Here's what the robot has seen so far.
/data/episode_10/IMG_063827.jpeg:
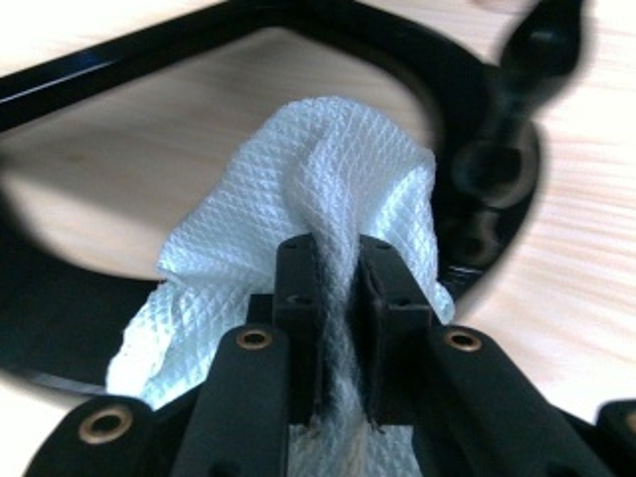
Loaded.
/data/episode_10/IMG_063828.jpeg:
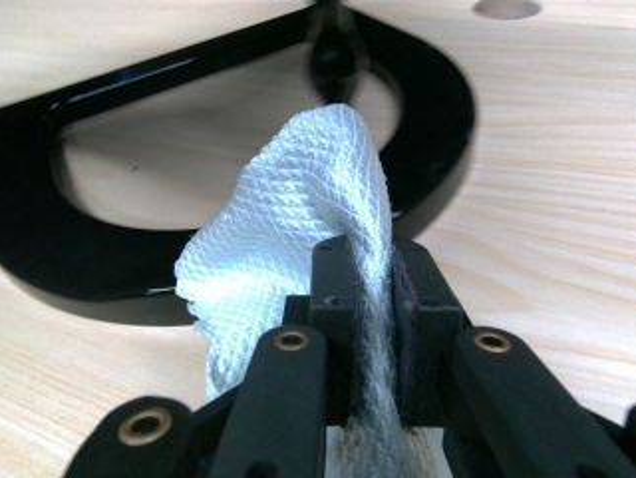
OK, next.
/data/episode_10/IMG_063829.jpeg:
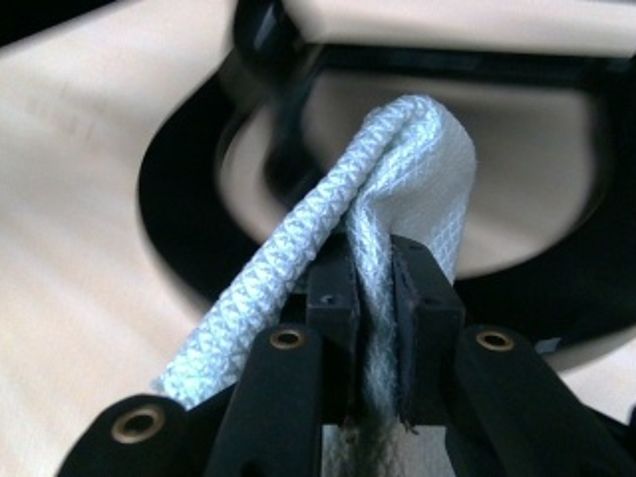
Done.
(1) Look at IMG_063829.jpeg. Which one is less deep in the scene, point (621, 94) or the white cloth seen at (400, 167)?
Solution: The white cloth seen at (400, 167) is in front.
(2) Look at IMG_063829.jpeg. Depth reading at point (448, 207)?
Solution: Depth: 0.133 m.
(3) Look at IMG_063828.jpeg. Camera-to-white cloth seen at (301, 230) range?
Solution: Close to 0.117 m.
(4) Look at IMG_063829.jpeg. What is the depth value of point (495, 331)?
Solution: It's roughly 0.069 m from the lens.
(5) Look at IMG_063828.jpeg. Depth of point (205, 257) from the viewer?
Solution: It's about 0.132 m away.
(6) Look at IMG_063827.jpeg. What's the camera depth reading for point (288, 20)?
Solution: That's 0.277 m.
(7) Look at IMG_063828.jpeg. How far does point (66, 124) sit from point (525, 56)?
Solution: It comes to 0.299 m.
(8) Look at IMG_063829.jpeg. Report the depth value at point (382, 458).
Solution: Approximately 0.077 m.
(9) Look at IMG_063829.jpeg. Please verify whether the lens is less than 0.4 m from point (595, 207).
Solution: yes
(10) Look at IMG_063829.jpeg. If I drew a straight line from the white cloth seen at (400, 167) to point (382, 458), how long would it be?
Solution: Roughly 0.067 m.
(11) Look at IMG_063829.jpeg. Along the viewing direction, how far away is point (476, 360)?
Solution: Maybe 0.063 m.
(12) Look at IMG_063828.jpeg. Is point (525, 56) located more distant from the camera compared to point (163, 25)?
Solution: no
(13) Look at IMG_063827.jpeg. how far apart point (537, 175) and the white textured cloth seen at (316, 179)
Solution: Straight line: 0.122 m.
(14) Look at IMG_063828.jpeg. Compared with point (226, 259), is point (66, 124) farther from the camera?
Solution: yes
